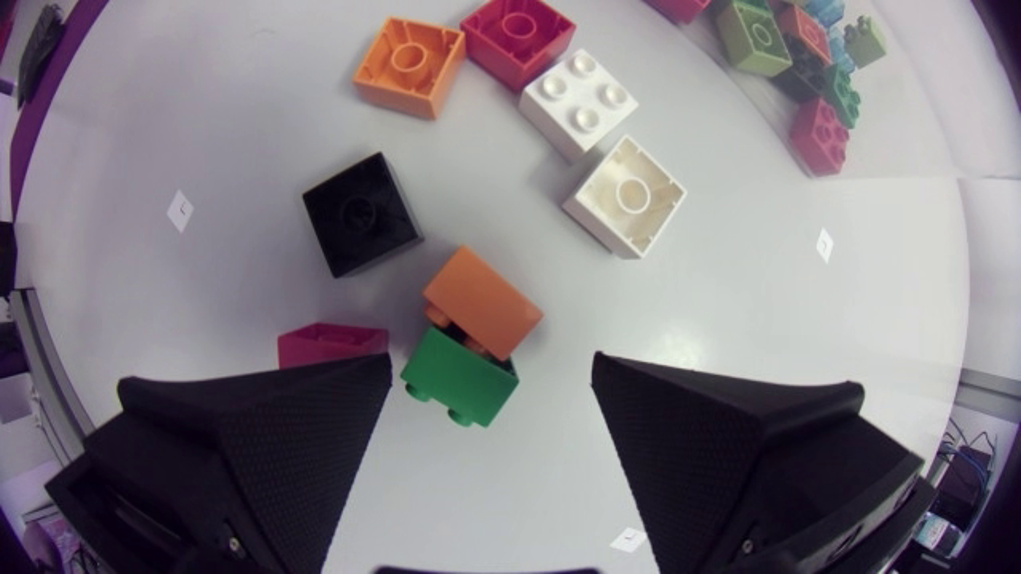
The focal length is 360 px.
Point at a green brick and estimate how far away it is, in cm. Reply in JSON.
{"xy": [460, 378], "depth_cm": 10.3}
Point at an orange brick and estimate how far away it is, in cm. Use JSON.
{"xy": [484, 303], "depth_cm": 10.6}
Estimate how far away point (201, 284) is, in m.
0.129
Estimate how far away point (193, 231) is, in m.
0.129
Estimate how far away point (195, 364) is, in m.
0.129
